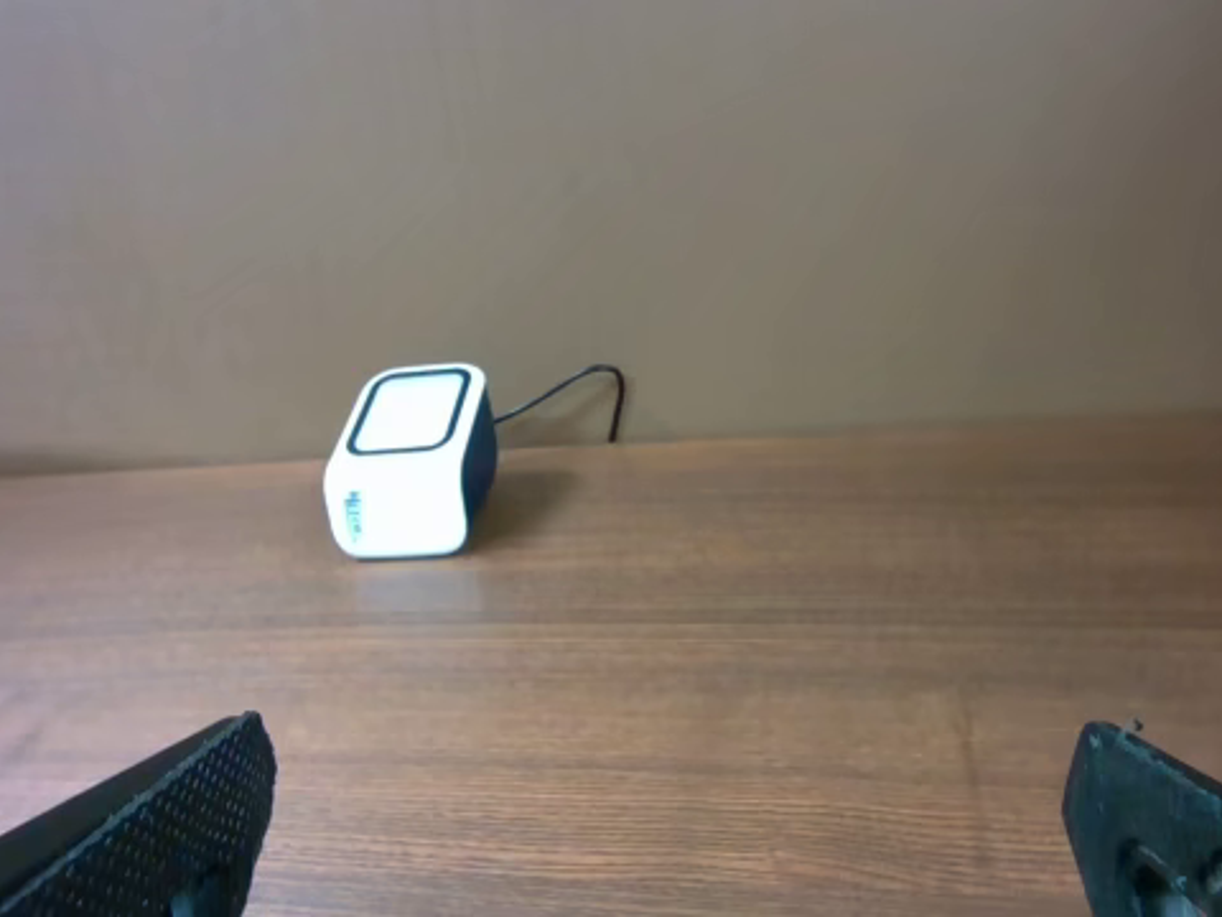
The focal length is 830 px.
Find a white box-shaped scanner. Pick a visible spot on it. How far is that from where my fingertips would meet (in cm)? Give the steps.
Where the fingertips would meet: at (667, 759), depth: about 9.5 cm
White box-shaped scanner: at (413, 454), depth: about 50.4 cm
Forward = object depth - fingertip depth = 50.4 - 9.5 = 40.9 cm
Right of the fingertips: about -15.6 cm
Down from the fingertips: about -3.5 cm
Total distance = sqrt(forward^2 + right^2 + down^2) = sqrt(40.9^2 + (-15.6)^2 + (-3.5)^2) = 43.9 cm
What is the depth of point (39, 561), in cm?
56.8
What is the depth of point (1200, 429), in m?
0.55
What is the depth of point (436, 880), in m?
0.30
